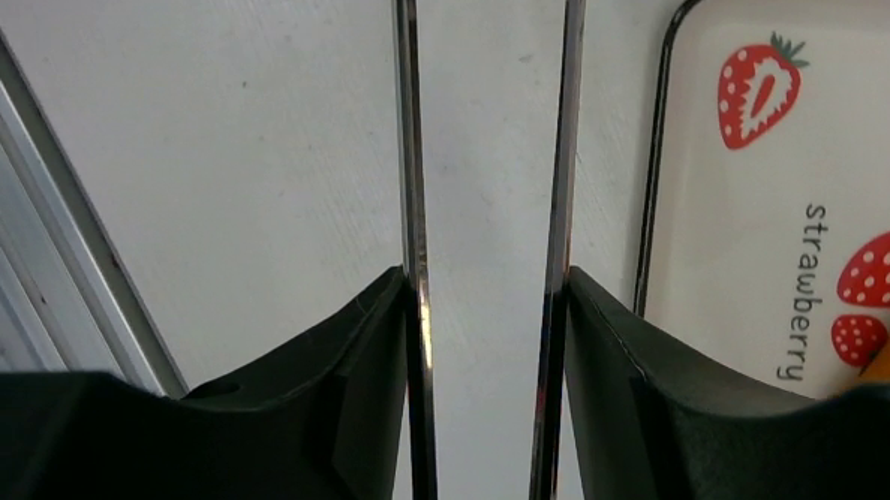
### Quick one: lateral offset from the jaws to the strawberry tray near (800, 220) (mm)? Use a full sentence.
The horizontal offset in the image from the tool tip to the strawberry tray near (800, 220) is 181 mm right.

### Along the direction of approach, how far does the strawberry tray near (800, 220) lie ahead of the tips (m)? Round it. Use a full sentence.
Only counting the approach direction, the strawberry tray near (800, 220) is forward of the fingertip plane by 0.12 m.

